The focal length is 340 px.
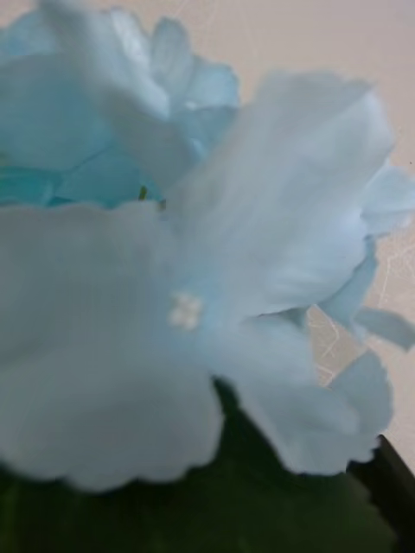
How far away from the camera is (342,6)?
12.8 cm

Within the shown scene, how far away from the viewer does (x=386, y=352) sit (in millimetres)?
125

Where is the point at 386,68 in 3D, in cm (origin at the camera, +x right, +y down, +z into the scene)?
(7.0, -8.0, 12.9)

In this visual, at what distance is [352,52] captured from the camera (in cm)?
12.8

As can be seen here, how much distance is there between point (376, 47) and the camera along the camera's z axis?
0.129 m

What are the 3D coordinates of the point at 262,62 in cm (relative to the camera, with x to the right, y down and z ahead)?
(2.2, -8.0, 12.5)

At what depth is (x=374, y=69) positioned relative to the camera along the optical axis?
129 mm

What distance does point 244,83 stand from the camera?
4.88 inches

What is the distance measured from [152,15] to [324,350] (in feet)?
0.448

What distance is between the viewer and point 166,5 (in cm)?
12.2

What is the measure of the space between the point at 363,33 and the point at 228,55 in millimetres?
54

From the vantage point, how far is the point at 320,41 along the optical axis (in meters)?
0.127

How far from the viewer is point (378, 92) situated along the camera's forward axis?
0.128 m

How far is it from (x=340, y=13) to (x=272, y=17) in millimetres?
27

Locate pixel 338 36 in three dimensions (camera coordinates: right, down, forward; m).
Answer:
(0.051, -0.092, 0.128)
